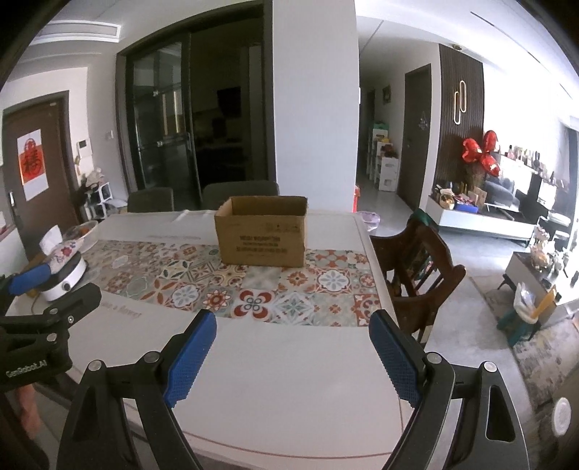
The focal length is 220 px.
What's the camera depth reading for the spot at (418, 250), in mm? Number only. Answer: 715
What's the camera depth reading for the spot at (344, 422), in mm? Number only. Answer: 258
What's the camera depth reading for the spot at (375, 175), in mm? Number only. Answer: 3660
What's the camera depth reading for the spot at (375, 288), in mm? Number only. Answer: 516
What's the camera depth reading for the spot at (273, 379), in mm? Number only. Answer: 331
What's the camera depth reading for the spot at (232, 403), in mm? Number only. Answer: 288
